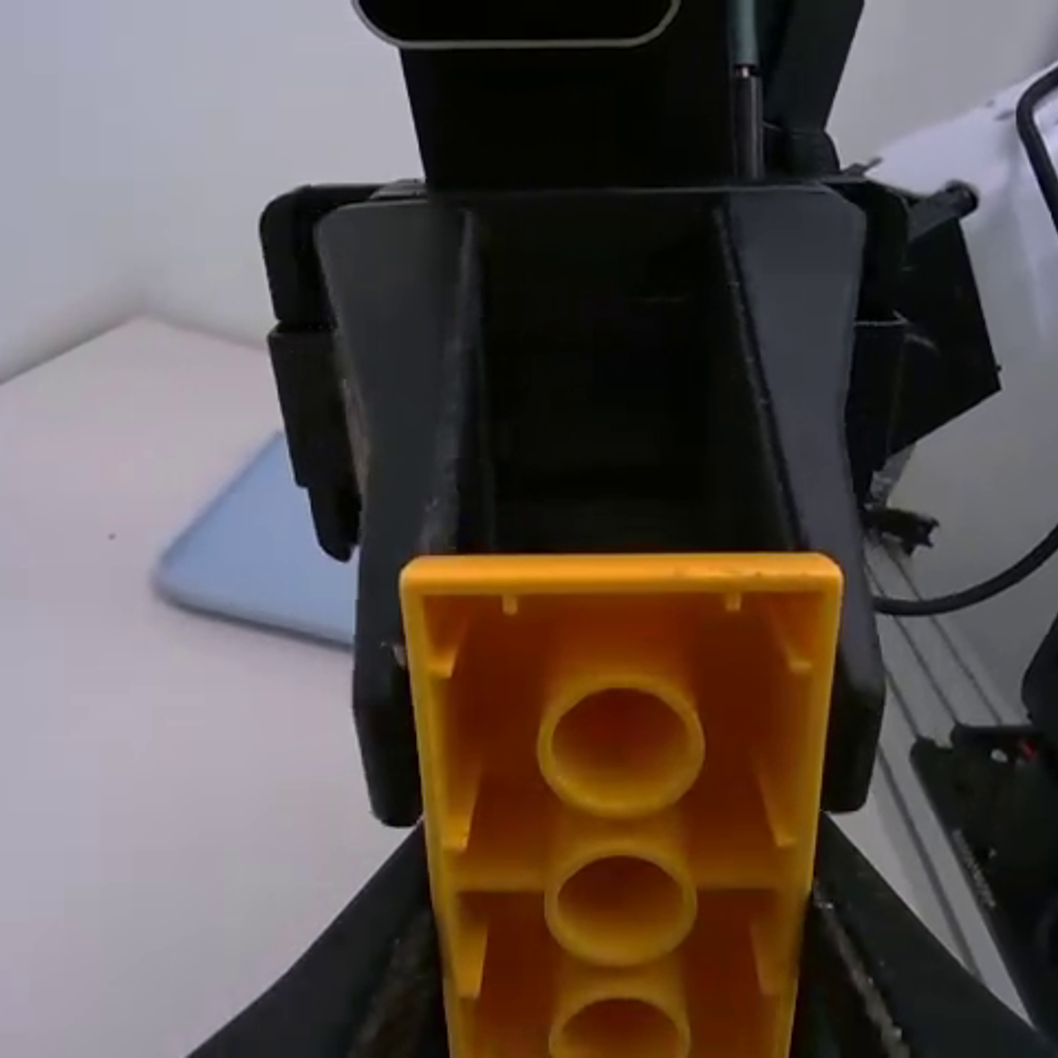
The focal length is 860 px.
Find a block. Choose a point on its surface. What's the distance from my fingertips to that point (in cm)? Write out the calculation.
Where the fingertips would meet: at (616, 849), depth ≈ 9.5 cm
Block: at (620, 664), depth ≈ 6.6 cm
Ahead = object depth − fingertip depth = 6.6 − 9.5 = -2.9 cm
Right of the fingertips ≈ 0.0 cm
Down from the fingertips ≈ -2.5 cm
Straight-line distance = √(ahead² + right² + down²) = √((-2.9)² + 0.0² + (-2.5)²) = 3.8 cm
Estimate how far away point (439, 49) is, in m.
0.13
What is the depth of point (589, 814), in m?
0.07
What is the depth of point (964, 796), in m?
0.51
